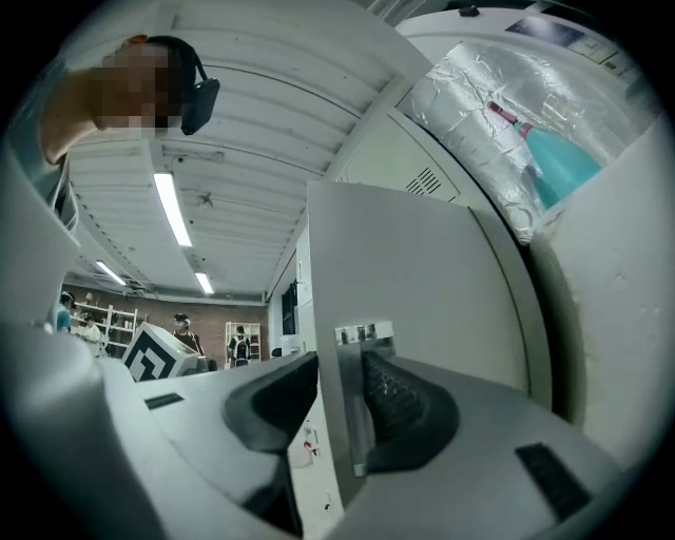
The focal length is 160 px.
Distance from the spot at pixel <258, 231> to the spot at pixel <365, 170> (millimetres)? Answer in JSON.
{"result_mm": 2351}
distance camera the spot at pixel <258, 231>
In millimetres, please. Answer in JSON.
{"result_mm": 2346}
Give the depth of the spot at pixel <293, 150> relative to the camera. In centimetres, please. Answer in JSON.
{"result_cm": 135.7}
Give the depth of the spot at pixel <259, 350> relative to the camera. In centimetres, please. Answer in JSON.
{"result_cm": 400.4}
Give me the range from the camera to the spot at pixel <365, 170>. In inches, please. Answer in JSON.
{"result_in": 18.2}
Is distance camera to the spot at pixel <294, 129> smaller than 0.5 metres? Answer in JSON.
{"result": false}
